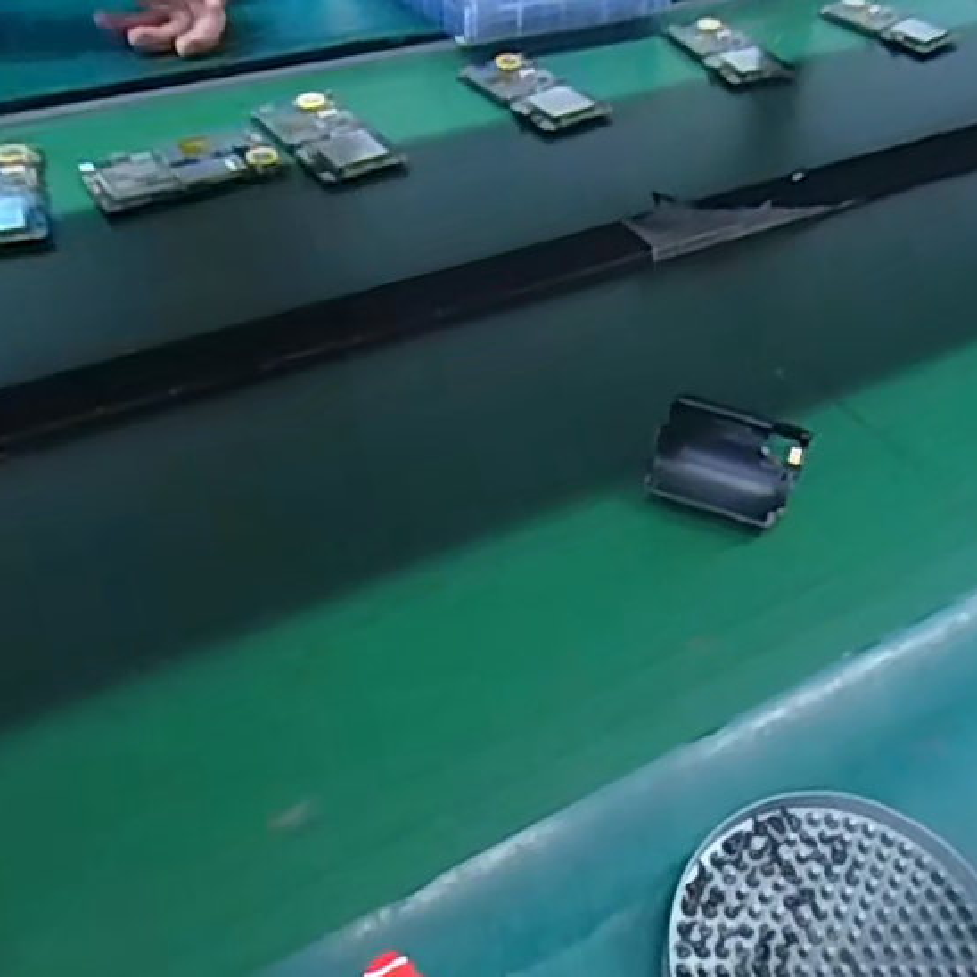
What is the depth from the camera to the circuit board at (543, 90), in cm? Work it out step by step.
Edge pixels: (460, 73), (610, 114)
Real size across the line of sight ≈ 12.1 cm
Apparent size = √((610 - 460)² + (114 - 73)²) = 156 px
Focal length ≈ 1020 px
Depth = focal length × real size / apparent size = 1020 × 12.1 / 156 = 79.1 cm
